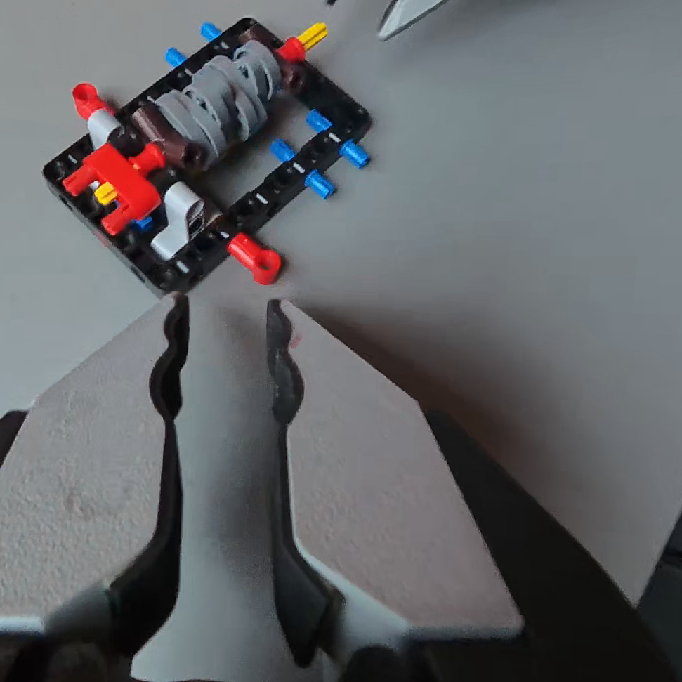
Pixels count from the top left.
The spot at (160, 319) — depth?
[A] 0.53 meters
[B] 0.25 meters
[C] 0.05 meters
[D] 0.11 meters

D

I need to know which of the spot at (285, 123) and the spot at (68, 579) is farther from the camera.
[A] the spot at (285, 123)
[B] the spot at (68, 579)

A

The spot at (409, 347) and the spot at (355, 448): which of them is farther from the lens?
[A] the spot at (355, 448)
[B] the spot at (409, 347)

B

Let me check the distance from the spot at (355, 448) to the spot at (97, 87).
[A] 0.16 meters
[B] 0.24 meters

A

What distance is the spot at (97, 87) from the camera at?
[A] 0.10 meters
[B] 0.18 meters

B

The spot at (160, 319) to the spot at (285, 123), how far?
[A] 0.04 meters
[B] 0.16 meters
[C] 0.06 meters
[D] 0.10 meters

D

The spot at (347, 538) — depth?
[A] 0.32 meters
[B] 0.16 meters
[C] 0.07 meters

C

I want to know how far the spot at (347, 538) is from the spot at (68, 579).
[A] 0.04 meters
[B] 0.02 meters

A

